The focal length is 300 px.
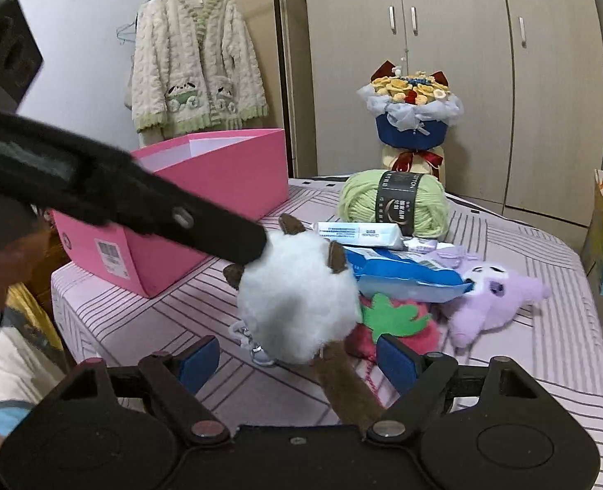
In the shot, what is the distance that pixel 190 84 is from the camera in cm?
97.7

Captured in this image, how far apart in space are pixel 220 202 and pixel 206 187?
3.1 cm

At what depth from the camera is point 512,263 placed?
0.284 m

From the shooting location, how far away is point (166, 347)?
206mm

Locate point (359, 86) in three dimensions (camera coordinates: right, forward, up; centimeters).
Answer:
(20.2, 96.0, 55.7)

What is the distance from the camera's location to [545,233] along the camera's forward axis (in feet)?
1.155

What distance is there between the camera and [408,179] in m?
0.306

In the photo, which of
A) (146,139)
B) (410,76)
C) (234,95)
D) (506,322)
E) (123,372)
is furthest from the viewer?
(234,95)

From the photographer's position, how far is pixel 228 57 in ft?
3.533

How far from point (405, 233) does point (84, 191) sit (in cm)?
29.6

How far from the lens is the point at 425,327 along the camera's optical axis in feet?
0.553

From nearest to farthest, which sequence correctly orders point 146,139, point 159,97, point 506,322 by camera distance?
point 506,322
point 159,97
point 146,139

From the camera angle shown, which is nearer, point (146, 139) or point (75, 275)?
point (75, 275)

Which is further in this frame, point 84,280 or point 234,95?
point 234,95

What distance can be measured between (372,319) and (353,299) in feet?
0.194

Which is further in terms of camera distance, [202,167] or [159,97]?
[159,97]

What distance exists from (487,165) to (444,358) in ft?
3.255

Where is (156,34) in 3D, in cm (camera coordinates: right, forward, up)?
(-51.7, 82.9, 78.1)

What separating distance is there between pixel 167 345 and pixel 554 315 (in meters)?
0.336

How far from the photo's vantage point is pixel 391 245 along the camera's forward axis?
26.6 cm

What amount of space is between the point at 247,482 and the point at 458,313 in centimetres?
19.2

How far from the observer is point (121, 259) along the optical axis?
9.68 inches

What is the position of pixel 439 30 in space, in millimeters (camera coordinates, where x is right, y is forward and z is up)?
(438, 730, 698)
